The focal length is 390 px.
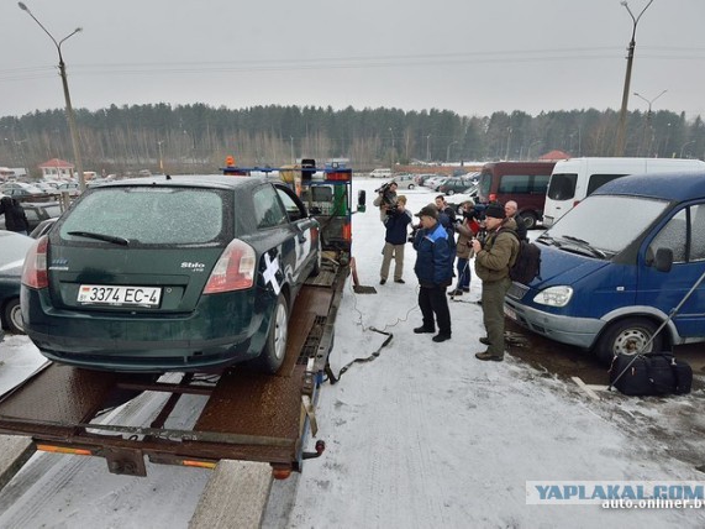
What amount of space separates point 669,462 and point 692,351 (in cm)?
283

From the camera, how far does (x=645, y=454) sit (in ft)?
10.4

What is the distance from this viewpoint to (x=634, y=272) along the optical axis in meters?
4.35

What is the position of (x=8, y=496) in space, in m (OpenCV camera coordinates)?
(-2.36, 1.58, 2.61)

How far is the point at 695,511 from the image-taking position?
267cm

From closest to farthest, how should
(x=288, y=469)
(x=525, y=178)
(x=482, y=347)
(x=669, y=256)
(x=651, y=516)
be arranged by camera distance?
(x=288, y=469), (x=651, y=516), (x=669, y=256), (x=482, y=347), (x=525, y=178)

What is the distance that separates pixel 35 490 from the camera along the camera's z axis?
2652 mm

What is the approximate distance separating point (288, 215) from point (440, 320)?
2.56 meters

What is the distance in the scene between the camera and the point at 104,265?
92.9 inches

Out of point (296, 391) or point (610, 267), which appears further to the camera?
point (610, 267)

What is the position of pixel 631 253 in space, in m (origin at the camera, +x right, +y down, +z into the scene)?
(3.06, -0.12, 4.39)

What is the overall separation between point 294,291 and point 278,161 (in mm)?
75209

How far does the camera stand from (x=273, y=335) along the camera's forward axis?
2895mm

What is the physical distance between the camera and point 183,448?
222 centimetres

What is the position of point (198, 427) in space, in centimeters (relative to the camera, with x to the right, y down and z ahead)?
(-95, 100, 239)

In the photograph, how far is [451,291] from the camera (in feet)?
24.4

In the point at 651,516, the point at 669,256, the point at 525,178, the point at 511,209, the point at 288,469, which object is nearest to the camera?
the point at 288,469

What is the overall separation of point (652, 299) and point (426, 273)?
2438 mm

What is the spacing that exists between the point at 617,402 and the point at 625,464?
103 centimetres

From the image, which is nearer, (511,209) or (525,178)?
(511,209)

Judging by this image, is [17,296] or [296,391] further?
[17,296]

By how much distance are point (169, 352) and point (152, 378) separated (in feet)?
3.24

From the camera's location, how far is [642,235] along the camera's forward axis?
14.5 feet
